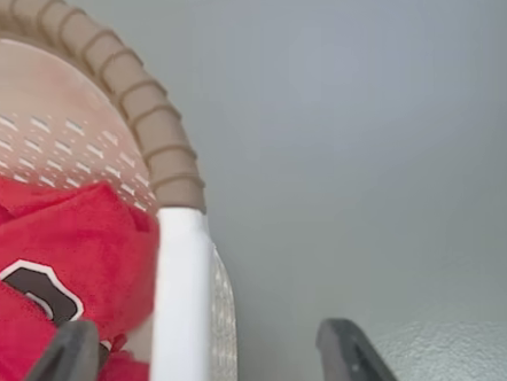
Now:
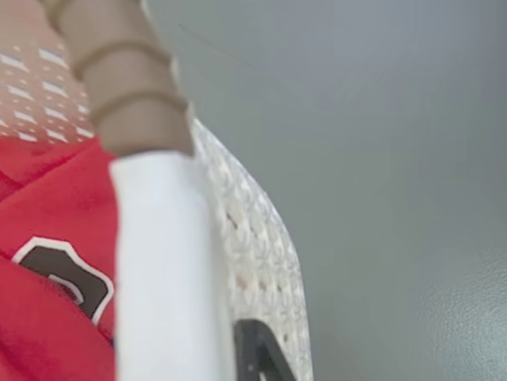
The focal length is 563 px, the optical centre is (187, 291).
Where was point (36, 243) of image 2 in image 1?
moved
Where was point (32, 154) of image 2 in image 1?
moved
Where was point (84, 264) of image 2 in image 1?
moved
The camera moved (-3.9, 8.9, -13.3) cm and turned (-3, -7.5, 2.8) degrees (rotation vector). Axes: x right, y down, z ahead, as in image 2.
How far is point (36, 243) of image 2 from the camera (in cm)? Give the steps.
Match in image 1: it moved, so can't triangulate
Estimated depth ≈ 17.8 cm
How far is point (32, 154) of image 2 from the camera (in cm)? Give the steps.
Match in image 1: it moved, so can't triangulate
Estimated depth ≈ 18.2 cm
